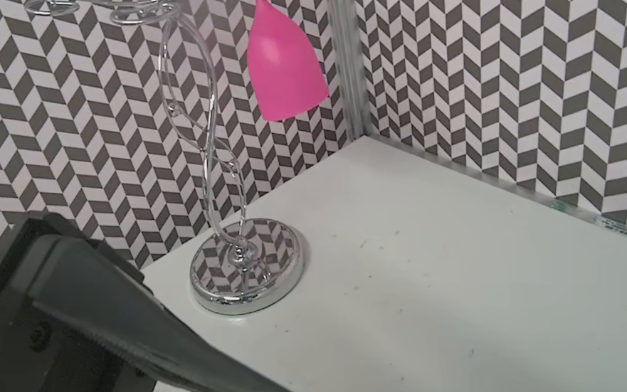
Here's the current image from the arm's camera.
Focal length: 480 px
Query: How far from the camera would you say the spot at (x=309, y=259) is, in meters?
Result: 0.623 m
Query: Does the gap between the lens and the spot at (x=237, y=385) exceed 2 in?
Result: yes
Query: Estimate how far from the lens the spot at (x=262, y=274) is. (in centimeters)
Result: 58.6 cm
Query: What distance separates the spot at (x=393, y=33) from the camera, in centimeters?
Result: 70.6 cm
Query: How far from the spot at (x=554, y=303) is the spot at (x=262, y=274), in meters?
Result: 0.295 m
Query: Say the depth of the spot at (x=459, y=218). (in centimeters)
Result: 65.6 cm
